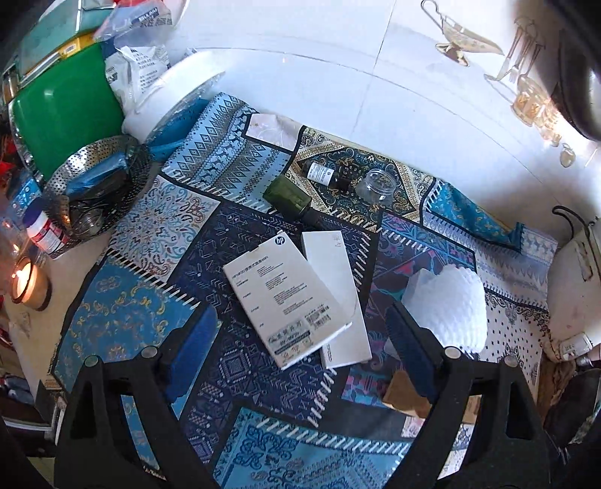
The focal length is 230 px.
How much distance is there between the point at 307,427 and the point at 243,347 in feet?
0.337

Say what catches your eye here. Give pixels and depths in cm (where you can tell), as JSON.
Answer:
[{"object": "green bottle", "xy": [287, 197], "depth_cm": 26.4}, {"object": "small dark bottle", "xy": [325, 175], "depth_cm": 32.1}, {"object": "green container", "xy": [64, 109]}, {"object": "perforated steel bowl", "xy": [94, 188]}, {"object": "white foam net", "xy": [454, 304]}, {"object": "clear jar", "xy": [377, 186]}]

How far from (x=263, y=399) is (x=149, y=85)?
40.7cm

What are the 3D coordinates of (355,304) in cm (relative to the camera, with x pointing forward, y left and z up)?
(22.9, -5.6, -6.3)

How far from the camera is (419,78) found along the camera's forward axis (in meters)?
0.227

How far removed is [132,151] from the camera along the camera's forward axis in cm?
24.5

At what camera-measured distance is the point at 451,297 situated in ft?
0.600

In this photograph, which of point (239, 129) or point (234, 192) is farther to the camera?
point (239, 129)

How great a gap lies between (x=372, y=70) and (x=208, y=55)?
0.753 feet

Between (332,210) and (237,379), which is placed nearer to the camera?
(237,379)

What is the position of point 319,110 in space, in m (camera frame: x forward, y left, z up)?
(0.322, -0.028, 0.209)

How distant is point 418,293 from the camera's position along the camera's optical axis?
0.222 metres

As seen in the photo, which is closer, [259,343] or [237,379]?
[237,379]

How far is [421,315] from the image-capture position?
0.196 m

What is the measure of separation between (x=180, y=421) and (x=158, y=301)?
13.0 centimetres

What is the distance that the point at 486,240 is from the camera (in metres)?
0.336

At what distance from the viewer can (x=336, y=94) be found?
0.961 ft

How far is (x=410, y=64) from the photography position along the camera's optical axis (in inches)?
8.51
